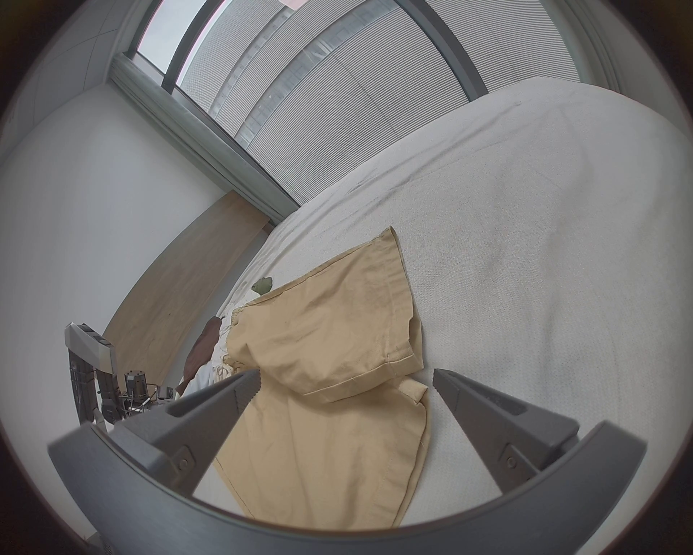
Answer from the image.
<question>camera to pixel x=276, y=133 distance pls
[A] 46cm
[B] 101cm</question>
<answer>B</answer>
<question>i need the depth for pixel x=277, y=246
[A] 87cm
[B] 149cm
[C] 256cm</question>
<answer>A</answer>
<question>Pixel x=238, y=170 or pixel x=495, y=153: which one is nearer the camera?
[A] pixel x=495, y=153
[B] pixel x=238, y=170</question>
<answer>A</answer>
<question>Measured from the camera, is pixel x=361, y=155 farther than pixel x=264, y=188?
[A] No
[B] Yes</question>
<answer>A</answer>
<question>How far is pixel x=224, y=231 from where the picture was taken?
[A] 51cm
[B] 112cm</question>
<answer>B</answer>
